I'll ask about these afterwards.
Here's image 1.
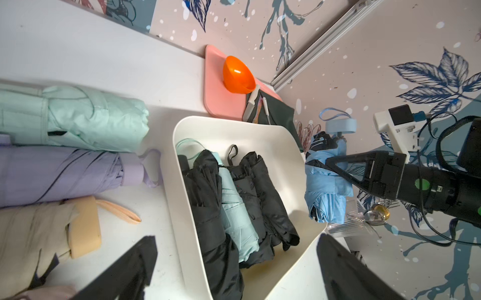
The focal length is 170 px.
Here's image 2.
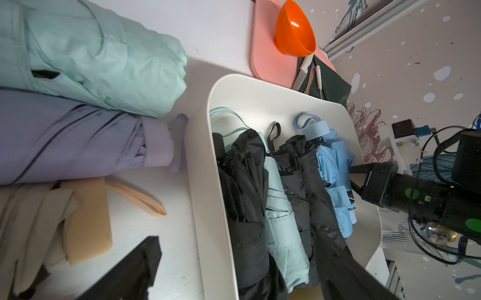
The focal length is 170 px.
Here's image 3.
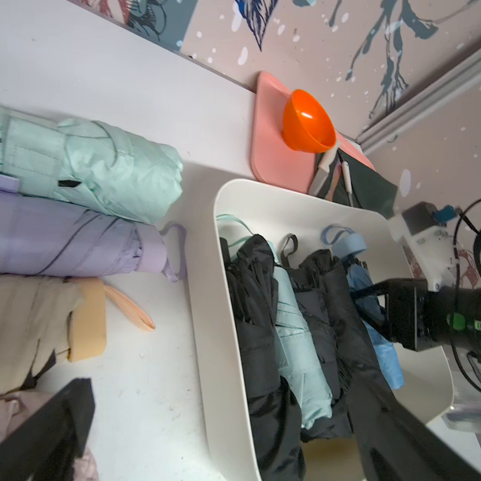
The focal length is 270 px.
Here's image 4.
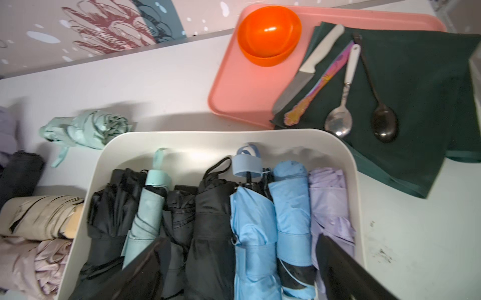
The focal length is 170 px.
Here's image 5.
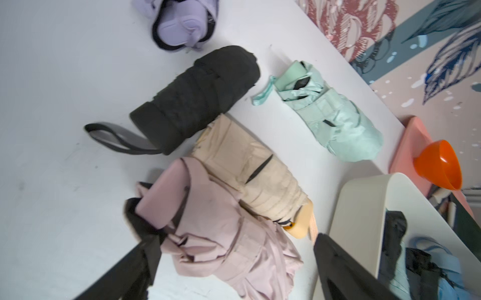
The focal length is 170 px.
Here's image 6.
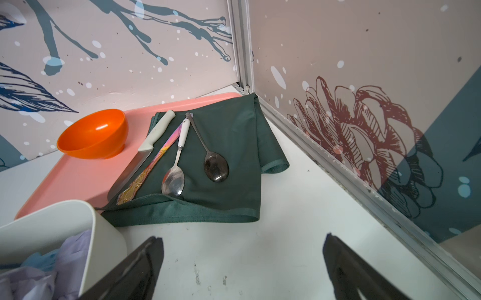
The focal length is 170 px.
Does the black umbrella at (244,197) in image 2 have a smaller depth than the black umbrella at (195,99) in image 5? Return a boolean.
true

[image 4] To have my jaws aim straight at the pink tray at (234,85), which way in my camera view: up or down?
up

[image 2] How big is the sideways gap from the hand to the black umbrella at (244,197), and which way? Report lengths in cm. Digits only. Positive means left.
-0.6

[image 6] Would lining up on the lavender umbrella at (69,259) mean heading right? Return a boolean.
false

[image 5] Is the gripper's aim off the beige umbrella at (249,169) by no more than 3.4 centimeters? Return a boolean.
true

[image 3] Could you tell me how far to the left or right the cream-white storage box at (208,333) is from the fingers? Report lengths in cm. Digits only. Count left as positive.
1.1

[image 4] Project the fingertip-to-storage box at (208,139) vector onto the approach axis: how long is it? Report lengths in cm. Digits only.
18.0

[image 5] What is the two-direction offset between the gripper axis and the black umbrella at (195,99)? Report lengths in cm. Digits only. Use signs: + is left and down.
(4.5, -5.0)

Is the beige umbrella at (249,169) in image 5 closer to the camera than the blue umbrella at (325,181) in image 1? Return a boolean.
true

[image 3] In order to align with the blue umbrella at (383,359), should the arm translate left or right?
right

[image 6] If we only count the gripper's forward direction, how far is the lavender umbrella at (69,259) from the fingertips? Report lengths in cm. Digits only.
3.0

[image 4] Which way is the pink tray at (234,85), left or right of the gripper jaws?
left

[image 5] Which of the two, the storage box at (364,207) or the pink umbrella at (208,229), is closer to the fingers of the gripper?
pink umbrella

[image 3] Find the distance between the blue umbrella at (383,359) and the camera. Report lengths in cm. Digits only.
31.7

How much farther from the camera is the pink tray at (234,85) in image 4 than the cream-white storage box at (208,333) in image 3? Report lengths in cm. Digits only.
12.0

